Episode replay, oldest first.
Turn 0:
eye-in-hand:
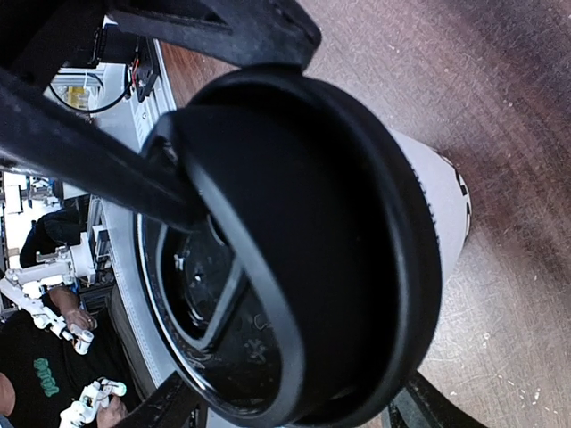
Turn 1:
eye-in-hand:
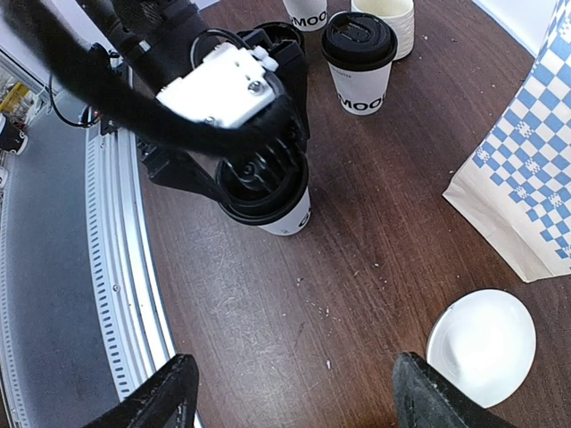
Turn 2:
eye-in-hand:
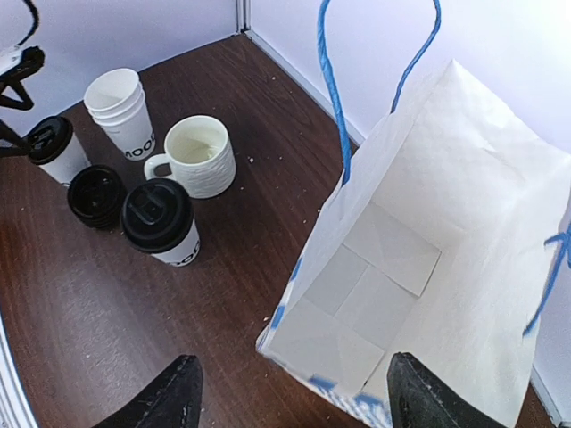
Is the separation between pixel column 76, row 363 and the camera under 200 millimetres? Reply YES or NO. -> NO
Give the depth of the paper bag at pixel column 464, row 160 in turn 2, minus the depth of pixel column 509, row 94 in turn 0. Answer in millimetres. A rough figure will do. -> 192 millimetres
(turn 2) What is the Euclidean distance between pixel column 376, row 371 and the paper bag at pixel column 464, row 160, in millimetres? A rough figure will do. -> 288 millimetres
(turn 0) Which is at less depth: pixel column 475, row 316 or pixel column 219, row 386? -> pixel column 219, row 386
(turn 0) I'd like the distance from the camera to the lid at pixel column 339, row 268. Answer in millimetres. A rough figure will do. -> 38 millimetres
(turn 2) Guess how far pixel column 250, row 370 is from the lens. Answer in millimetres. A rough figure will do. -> 352 millimetres
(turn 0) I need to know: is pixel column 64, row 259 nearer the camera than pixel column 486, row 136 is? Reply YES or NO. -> NO
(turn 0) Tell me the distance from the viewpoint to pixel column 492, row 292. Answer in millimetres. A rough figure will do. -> 120 millimetres
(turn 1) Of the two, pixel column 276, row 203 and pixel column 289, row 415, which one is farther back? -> pixel column 289, row 415
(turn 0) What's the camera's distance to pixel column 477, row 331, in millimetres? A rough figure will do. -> 126 millimetres
